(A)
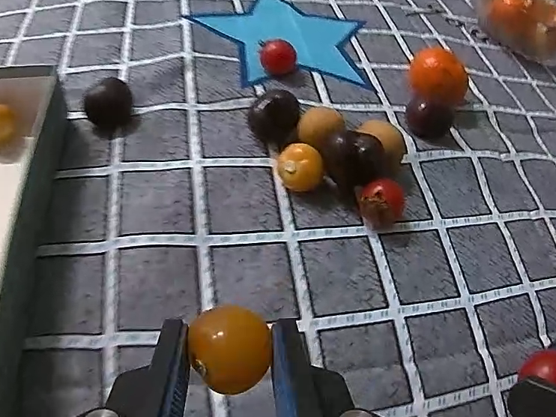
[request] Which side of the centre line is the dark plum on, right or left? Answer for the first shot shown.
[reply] Left.
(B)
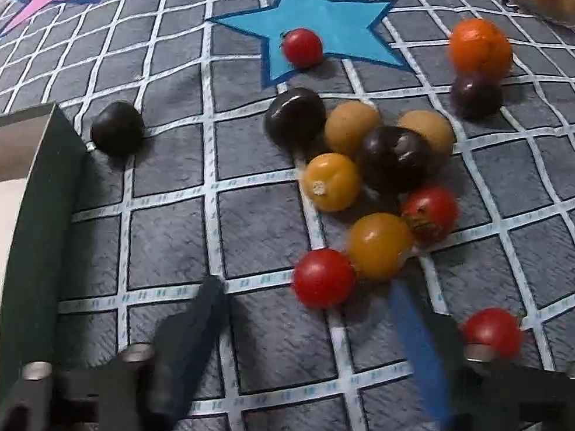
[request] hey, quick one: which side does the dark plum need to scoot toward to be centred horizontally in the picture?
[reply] Left.
